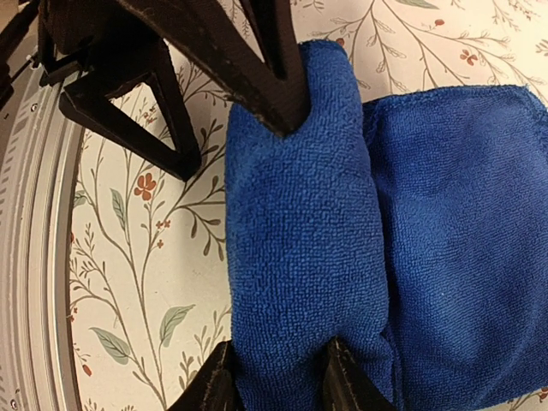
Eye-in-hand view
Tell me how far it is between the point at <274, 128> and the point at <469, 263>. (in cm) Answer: 9.0 centimetres
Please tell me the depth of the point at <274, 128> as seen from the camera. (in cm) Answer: Approximately 8.5 centimetres.
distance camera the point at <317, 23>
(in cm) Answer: 16.1 centimetres from the camera.
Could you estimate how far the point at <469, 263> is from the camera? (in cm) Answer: I'd say 9.6 centimetres.
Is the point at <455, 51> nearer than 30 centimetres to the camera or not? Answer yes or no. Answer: yes
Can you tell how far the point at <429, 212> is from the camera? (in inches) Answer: 4.2 inches, roughly.
